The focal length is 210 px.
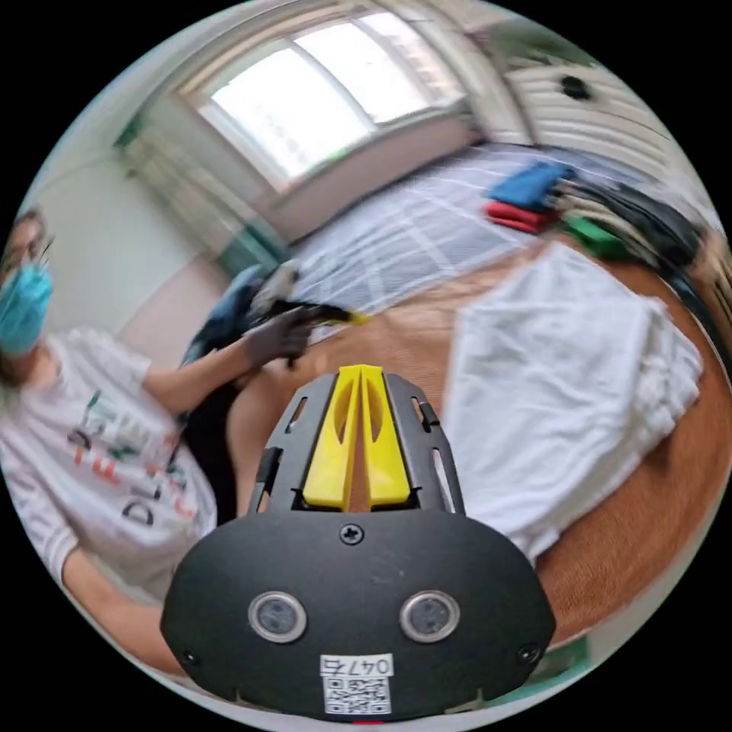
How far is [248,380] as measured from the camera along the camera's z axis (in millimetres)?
382
